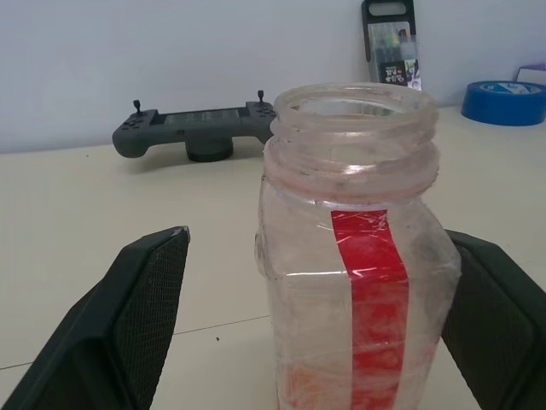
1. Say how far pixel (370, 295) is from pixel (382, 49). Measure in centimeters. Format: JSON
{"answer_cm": 52.9}
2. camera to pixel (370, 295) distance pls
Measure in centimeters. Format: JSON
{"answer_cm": 7.4}
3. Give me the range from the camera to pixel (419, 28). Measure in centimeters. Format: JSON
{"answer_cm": 55.7}
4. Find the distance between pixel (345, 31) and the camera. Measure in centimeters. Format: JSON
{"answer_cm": 53.4}
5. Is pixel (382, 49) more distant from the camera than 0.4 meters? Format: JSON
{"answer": true}
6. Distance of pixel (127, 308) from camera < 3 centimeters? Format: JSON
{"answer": false}
